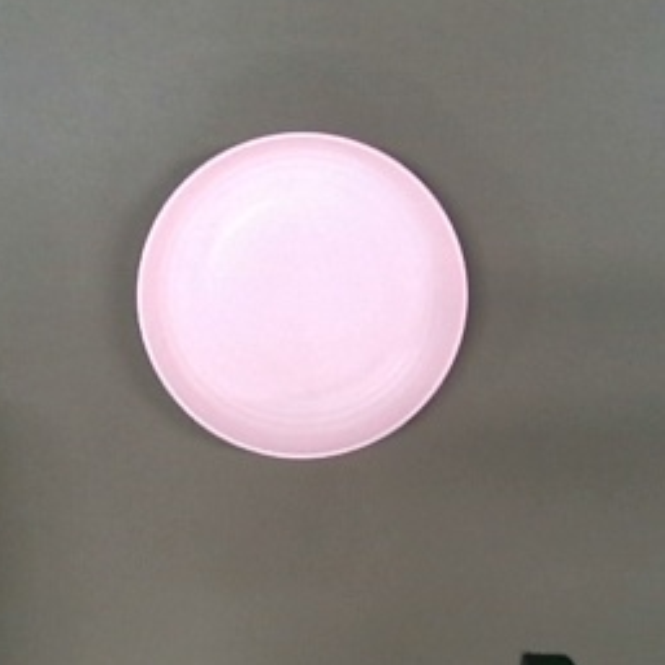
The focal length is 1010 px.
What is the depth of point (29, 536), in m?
0.659
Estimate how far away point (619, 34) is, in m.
0.601
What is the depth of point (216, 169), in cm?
59.8
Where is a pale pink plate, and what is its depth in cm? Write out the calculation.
Pixel: (304, 270)
Opposite edges: (138, 294), (467, 294)
Apparent span = 467 - 138 = 329 px
Physical span ≈ 19.8 cm
Distance = focal length × physical span / apparent span = 1010 × 19.8 / 329 = 60.8 cm
